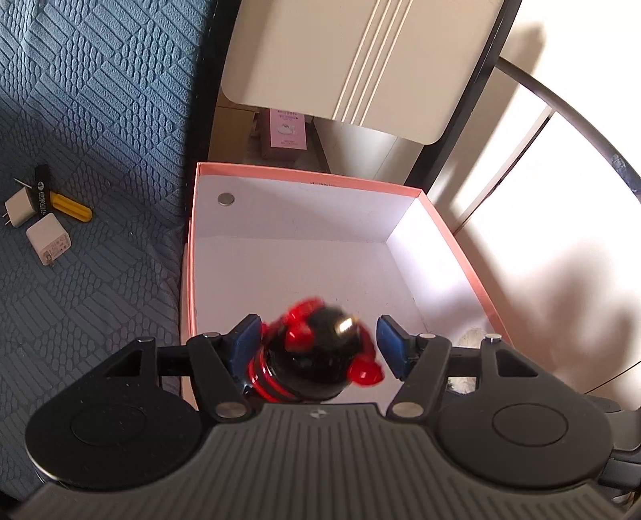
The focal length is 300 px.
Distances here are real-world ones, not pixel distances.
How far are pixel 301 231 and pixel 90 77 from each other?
0.34 m

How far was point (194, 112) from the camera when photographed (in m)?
0.27

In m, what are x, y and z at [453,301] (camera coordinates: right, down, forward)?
(0.169, 0.065, 0.351)

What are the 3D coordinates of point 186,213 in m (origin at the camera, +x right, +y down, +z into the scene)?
(-0.169, -0.047, 0.355)

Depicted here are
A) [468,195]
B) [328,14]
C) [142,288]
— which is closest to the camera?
[328,14]

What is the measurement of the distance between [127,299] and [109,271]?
4.7 cm

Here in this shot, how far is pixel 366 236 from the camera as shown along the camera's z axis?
1.503ft

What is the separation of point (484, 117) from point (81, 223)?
0.65 metres

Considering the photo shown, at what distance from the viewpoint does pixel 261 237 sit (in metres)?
0.39

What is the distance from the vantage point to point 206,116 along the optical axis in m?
0.27

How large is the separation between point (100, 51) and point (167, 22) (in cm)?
8.1

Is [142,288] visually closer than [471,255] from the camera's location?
Yes

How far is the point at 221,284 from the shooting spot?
328 millimetres

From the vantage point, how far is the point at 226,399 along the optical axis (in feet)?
0.21

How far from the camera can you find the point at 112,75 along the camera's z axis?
0.711 feet

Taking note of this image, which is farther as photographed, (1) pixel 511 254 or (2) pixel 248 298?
(1) pixel 511 254

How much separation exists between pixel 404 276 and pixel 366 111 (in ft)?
0.81

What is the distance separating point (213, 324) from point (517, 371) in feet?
0.93

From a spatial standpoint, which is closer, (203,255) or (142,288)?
(142,288)

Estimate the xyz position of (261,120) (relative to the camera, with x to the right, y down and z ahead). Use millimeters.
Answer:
(-233, -526, 1121)

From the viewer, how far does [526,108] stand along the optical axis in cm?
35.2

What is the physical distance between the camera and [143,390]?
60 millimetres

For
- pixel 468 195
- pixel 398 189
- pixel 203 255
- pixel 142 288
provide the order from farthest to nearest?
pixel 468 195 > pixel 398 189 > pixel 203 255 > pixel 142 288
